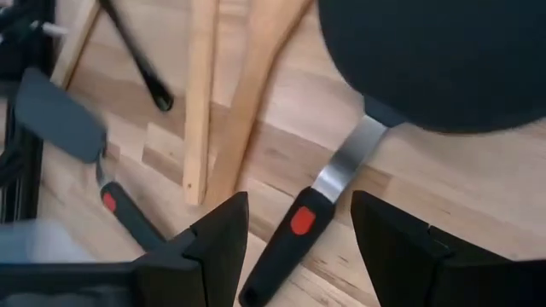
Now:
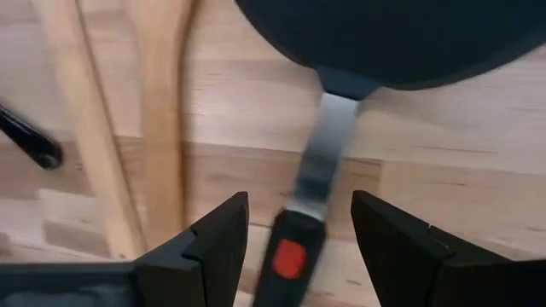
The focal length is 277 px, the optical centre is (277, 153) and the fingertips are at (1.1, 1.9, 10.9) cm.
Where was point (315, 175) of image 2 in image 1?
[338, 170]
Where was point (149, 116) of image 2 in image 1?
[240, 94]
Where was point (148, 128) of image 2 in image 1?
[236, 102]
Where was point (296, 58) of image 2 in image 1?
[352, 84]
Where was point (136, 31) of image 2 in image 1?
[250, 34]
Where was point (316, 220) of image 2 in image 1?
[329, 201]
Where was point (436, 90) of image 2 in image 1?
[448, 137]
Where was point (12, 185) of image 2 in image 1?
[133, 114]
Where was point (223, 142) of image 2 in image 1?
[284, 128]
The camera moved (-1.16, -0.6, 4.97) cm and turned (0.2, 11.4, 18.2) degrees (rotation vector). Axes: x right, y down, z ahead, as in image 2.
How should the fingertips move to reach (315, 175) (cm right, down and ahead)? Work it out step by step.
Match in image 1: (338, 170)
Lens distortion: small
Corrected for the turn = (338, 170) rotated by (-0.2, -11.4, -18.2) degrees = (285, 160)
Disparity in x = 285 - 315 = -30 px
Pixels from centre = 285 - 277 = 8 px
Depth = (focal length * move right - pixels from centre * move ahead) / disparity = (277 * (-1.16) - 8 * 4.97) / (-30) = (-321.32 - 39.76) / (-30) = -361.08 / (-30) = 12.0 cm
Right of the camera = (x - centre x) * depth / focal length = (315 - 277) * 12.0 / 277 = 1.6 cm
Down from the camera = (y - centre y) * depth / focal length = (175 - 153) * 12.0 / 277 = 1.0 cm
Offset = (right, down, depth) - fingertips = (1.6, 1.0, 12.0) - (1.1, 1.9, 10.9) = (0.5, -0.9, 1.1) cm
Is that point where the fingertips would close? maybe
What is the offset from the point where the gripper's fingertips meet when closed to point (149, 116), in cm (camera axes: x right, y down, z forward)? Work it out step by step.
Match in image 1: (240, 94)
Lens distortion: small
Corrected for the turn = (240, 94) rotated by (-0.2, -11.4, -18.2) degrees = (165, 116)
Disparity in x = 165 - 149 = 16 px
Pixels from centre = 165 - 277 = -112 px
Depth = (focal length * move right - pixels from centre * move ahead) / disparity = (277 * (-1.16) - (-112) * 4.97) / 16 = (-321.32 - (-556.64)) / 16 = 235.32 / 16 = 14.7 cm
Right of the camera = (x - centre x) * depth / focal length = (149 - 277) * 14.7 / 277 = -6.8 cm
Down from the camera = (y - centre y) * depth / focal length = (116 - 153) * 14.7 / 277 = -2.0 cm
Offset = (right, down, depth) - fingertips = (-6.8, -2.0, 14.7) - (1.1, 1.9, 10.9) = (-7.9, -3.9, 3.8) cm
Is that point where the fingertips would close? no
